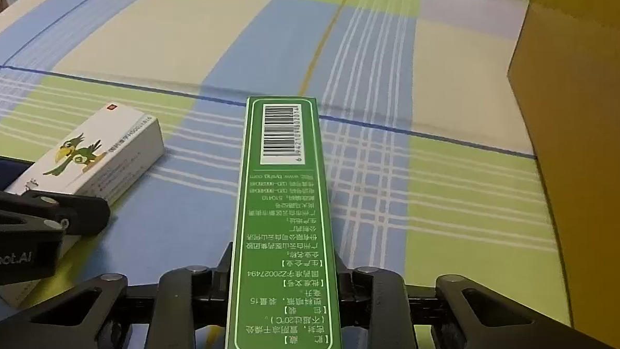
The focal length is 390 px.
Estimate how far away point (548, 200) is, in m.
0.197
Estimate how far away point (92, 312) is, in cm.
6.9
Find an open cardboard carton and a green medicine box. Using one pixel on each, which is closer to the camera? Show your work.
Open cardboard carton: pixel (593, 91), depth ≈ 15.0 cm
Green medicine box: pixel (284, 216), depth ≈ 11.1 cm
Depths: 11.1 < 15.0
Answer: green medicine box
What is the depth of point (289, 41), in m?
0.311
